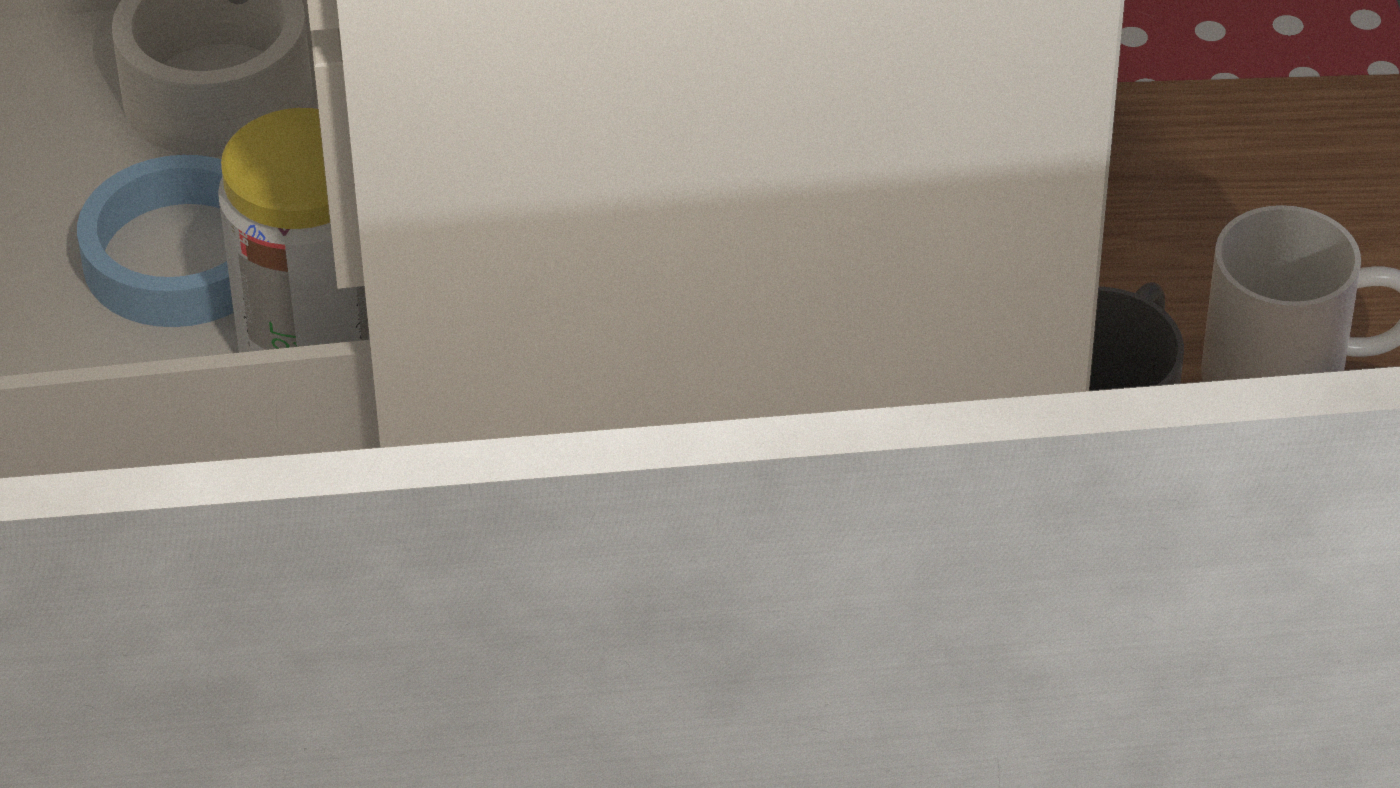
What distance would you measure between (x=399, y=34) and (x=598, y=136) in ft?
0.329

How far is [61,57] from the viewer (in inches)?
78.22

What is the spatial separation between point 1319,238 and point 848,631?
2.229 feet

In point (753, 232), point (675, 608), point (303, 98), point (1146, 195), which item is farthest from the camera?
point (1146, 195)

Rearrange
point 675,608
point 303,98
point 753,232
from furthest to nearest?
point 303,98, point 753,232, point 675,608

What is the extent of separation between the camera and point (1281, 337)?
197.7 cm

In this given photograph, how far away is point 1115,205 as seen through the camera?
214.0cm

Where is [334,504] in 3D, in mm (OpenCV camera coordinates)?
(-125, 38, 1336)

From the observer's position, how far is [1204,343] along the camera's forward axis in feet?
6.682

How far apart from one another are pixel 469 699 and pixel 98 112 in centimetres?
63.4

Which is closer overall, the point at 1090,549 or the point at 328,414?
the point at 1090,549

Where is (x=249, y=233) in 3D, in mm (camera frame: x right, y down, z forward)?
(-202, -72, 1747)

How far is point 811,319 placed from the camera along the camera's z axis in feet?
5.523

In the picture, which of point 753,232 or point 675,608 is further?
point 753,232

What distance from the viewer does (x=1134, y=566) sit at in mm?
1402

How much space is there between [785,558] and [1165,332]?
0.622 m

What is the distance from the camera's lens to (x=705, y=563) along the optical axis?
1378 millimetres

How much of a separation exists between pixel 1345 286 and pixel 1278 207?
65mm

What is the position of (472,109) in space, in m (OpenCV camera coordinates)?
(-0.092, -0.115, 1.572)

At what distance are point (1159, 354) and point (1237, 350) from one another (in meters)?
0.047

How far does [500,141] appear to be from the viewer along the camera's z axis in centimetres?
158.6

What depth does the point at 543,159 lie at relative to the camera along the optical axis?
1.596 m

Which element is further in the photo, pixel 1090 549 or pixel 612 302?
pixel 612 302
